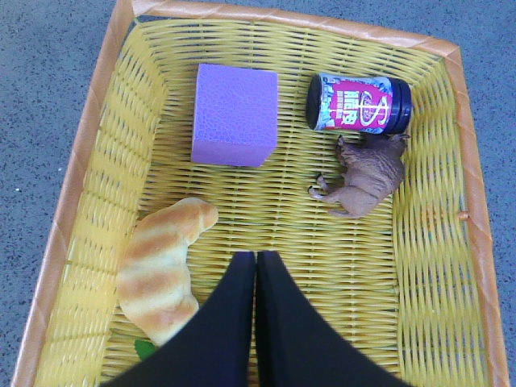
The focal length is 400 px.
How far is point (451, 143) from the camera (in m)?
0.320
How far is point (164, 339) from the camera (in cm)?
25.8
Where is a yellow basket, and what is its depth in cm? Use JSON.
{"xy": [400, 277], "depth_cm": 32.3}
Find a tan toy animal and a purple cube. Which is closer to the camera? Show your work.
Tan toy animal: at (375, 173), depth ≈ 32.2 cm
Purple cube: at (235, 120), depth ≈ 28.7 cm
Comparison: 28.7 < 32.2
Closer: purple cube
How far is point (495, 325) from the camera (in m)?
0.264
